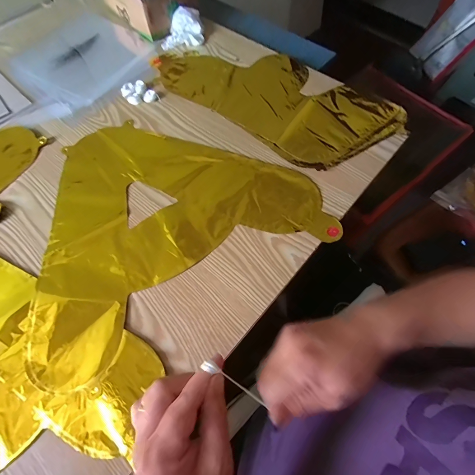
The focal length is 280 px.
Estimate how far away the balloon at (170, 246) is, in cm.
38.7
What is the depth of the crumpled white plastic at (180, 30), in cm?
54.7
